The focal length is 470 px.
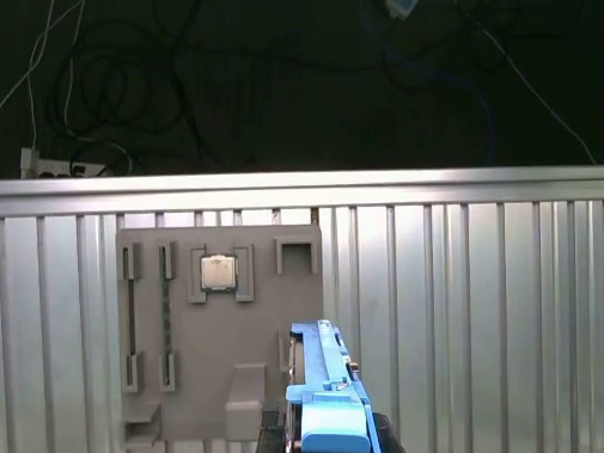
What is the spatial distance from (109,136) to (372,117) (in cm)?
73.1

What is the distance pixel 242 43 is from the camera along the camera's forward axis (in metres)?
1.327

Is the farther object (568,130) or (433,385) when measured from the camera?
(568,130)

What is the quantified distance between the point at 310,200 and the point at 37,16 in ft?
4.014

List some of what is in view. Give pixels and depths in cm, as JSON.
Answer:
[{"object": "disk", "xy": [323, 380], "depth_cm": 16.0}, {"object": "grey fixture plate", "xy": [218, 337], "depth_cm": 47.5}, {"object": "small square chip", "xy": [218, 273], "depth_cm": 46.7}]

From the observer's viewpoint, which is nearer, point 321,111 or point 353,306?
point 353,306

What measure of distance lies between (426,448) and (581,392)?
18.3cm

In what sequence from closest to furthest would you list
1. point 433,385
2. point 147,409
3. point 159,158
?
point 147,409
point 433,385
point 159,158

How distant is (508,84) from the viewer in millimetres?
1377

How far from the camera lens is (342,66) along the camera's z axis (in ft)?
4.410

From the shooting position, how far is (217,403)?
47.5 cm

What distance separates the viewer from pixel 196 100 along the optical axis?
131.8 cm

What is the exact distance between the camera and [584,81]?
1.392m

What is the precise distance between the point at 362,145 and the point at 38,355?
3.414 ft

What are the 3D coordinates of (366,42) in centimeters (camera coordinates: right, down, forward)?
(18.1, -51.6, 134.8)

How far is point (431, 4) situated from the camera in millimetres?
1358

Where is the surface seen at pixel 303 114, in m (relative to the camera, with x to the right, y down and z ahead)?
(0.004, -0.312, 1.336)

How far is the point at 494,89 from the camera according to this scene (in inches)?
54.09
